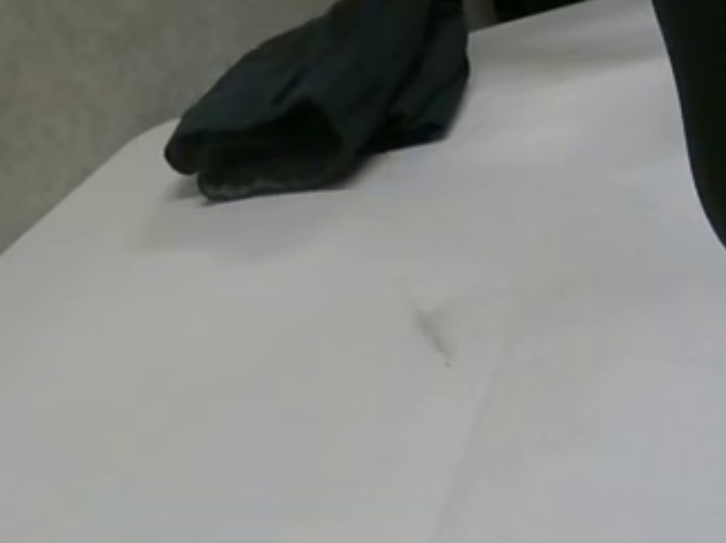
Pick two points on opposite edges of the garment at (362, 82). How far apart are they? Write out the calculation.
True size ≈ 23.3 cm
Edges: (200, 186), (464, 18)
Size in the image = √((464 − 200)² + (186 − 18)²) = 313 px
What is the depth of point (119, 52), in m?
1.00
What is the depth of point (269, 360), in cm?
43.9
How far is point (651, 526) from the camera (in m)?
0.26
